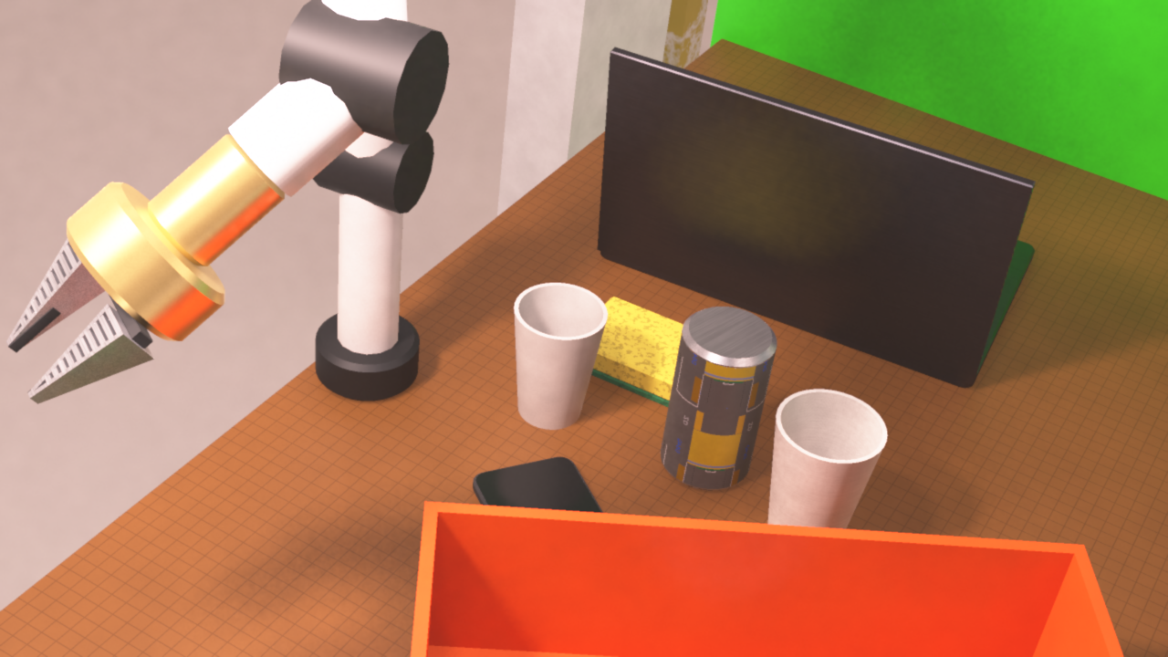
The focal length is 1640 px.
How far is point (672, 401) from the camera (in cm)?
115.7
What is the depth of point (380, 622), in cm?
104.8
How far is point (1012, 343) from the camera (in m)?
1.36
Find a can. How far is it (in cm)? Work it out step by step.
Location: (717, 397)
Edge pixels: (699, 488), (735, 308)
Apparent size = sqrt((735 - 699)^2 + (488 - 308)^2) = 184 px
Actual size: about 13.3 cm
Depth = focal length * actual size / apparent size = 1640 * 13.3 / 184 = 118.5 cm
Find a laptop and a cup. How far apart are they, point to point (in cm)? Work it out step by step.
Laptop: pixel (809, 218), depth: about 126.1 cm
Cup: pixel (553, 359), depth: about 116.2 cm
Offset across the image: about 22.2 cm
Depth offset = 126.1 - 116.2 = 9.9 cm
Distance = sqrt(offset across the image^2 + depth offset^2) = sqrt(22.2^2 + 9.9^2) = 24.3 cm
